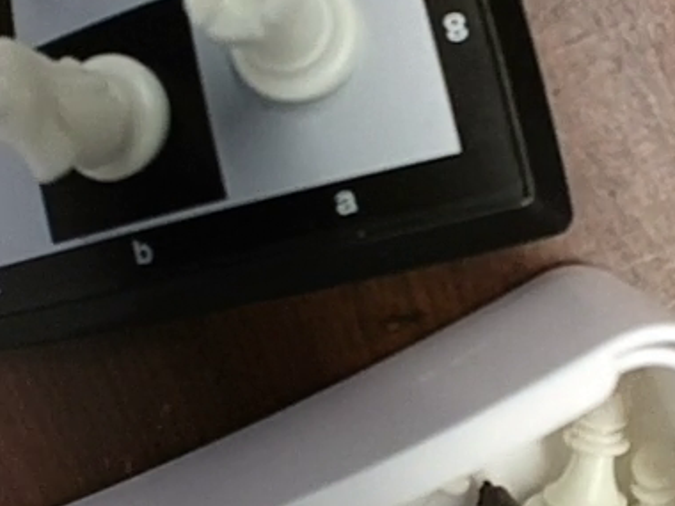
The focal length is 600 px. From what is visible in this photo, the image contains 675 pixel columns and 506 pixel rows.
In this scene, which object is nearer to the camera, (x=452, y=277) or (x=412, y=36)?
(x=412, y=36)

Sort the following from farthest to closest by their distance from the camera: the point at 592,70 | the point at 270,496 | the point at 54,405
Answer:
the point at 54,405, the point at 592,70, the point at 270,496

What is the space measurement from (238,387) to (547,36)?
0.262 feet

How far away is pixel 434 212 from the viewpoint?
0.078 m

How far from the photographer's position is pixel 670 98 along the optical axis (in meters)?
0.085

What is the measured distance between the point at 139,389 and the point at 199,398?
0.012 meters

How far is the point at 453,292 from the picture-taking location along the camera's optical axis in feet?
0.316

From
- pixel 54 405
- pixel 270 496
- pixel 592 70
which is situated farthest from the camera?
pixel 54 405

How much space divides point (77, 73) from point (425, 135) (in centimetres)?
4.6

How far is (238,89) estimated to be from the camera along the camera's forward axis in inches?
3.16

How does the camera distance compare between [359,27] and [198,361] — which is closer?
[359,27]

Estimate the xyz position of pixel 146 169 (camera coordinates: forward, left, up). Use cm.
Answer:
(8.4, 2.8, 1.2)

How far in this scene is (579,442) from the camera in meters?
0.080

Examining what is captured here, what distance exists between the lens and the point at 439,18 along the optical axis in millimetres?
74

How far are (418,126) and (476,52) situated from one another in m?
0.013

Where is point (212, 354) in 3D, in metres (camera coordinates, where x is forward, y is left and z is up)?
(0.105, 0.022, -0.018)

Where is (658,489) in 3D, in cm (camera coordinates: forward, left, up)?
(7.8, -4.8, -3.7)

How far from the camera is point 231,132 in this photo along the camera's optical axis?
0.081 m

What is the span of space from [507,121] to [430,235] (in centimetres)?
1.8

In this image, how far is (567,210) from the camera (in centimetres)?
7.7

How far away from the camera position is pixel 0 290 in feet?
0.301

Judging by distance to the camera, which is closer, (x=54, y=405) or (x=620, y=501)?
(x=620, y=501)

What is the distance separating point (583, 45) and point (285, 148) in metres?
0.051
